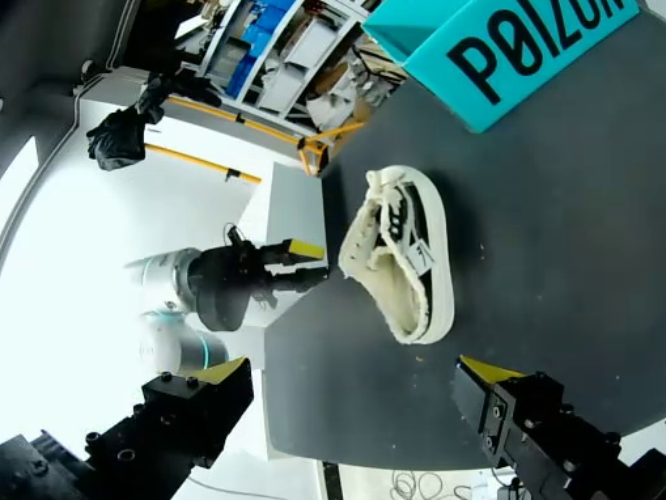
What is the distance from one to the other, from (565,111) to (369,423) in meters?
0.51

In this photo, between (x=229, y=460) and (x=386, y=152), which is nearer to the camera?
(x=386, y=152)

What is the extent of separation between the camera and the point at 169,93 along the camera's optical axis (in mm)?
1540

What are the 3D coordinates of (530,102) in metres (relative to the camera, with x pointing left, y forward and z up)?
(-0.250, 0.253, 0.199)

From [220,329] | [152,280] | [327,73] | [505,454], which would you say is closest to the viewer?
[505,454]

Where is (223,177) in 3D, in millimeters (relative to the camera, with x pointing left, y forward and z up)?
(825, 1905, 546)

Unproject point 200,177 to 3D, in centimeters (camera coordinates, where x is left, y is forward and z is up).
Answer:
(96.9, 181.0, 53.6)

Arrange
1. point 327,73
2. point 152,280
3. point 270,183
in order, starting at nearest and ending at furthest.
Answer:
1. point 152,280
2. point 270,183
3. point 327,73

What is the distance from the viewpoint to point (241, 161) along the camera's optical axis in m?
2.10

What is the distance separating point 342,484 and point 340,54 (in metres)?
3.31

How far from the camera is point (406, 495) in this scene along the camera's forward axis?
94.8 centimetres

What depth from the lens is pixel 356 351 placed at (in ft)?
1.42

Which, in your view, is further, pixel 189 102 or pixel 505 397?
pixel 189 102

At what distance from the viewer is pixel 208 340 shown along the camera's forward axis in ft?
1.38

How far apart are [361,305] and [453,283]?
0.18 metres

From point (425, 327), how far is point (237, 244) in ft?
0.81

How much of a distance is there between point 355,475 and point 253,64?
118.49 inches

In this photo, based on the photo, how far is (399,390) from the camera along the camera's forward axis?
332 mm

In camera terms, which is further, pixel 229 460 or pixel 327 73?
pixel 327 73

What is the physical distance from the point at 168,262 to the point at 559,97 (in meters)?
0.57

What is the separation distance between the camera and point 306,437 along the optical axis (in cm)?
49.1

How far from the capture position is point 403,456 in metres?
0.29

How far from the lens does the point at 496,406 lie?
0.215 feet
